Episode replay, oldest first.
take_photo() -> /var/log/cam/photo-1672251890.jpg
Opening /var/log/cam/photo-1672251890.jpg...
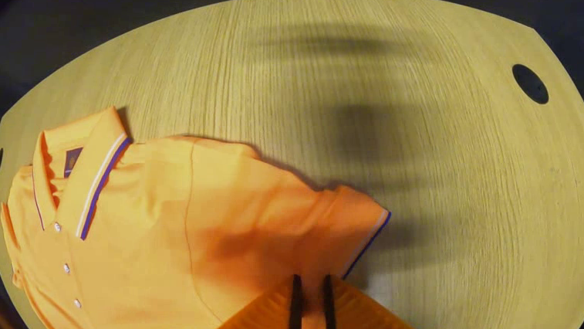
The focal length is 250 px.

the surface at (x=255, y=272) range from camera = 5.1 inches
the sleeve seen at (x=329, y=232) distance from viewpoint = 5.1 inches
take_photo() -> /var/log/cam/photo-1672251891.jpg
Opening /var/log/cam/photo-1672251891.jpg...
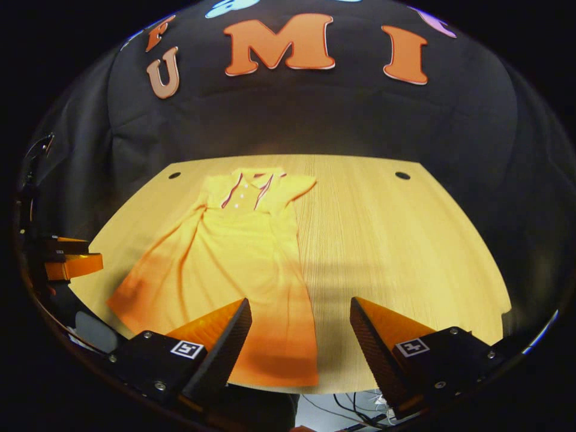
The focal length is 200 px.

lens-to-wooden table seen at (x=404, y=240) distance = 12.1 inches
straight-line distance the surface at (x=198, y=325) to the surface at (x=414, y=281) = 11.4 inches
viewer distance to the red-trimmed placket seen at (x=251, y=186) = 19.9 inches
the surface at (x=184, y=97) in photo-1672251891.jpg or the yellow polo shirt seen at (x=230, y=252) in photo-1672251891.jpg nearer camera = The yellow polo shirt seen at (x=230, y=252) in photo-1672251891.jpg
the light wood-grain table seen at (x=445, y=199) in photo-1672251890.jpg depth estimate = 5.1 inches
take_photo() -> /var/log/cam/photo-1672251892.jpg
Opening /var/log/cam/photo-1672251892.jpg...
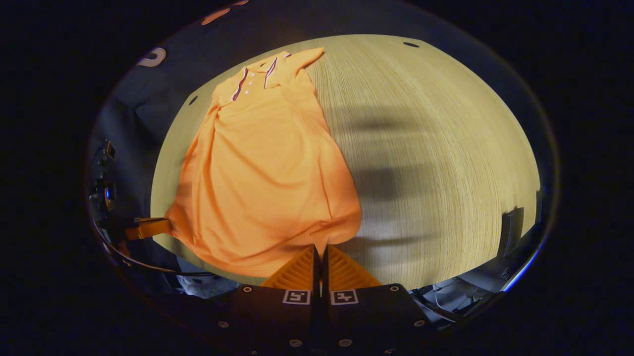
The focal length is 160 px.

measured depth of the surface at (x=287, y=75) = 9.3 inches
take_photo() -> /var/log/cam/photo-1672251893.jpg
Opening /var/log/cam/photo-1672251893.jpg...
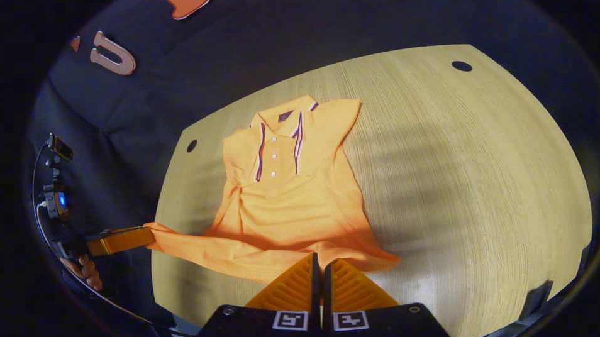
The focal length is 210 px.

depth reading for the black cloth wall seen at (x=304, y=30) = 15.1 inches
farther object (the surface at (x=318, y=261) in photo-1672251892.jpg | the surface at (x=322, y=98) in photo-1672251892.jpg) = The surface at (x=322, y=98) in photo-1672251892.jpg
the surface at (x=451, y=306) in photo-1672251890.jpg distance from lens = 4.3 inches
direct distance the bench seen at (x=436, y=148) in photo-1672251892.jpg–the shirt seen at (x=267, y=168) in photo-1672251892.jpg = 8.0 inches
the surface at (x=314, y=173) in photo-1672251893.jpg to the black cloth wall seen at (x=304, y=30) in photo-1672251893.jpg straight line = 15.7 inches
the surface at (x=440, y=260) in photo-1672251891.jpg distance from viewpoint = 10.0 inches
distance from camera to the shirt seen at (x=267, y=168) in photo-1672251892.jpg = 7.2 inches
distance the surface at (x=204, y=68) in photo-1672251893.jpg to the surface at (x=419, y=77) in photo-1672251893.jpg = 22.3 inches
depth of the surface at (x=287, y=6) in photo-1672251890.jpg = 7.4 inches
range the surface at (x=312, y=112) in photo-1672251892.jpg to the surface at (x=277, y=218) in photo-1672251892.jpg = 6.2 inches
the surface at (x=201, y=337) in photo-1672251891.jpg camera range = 3.1 inches
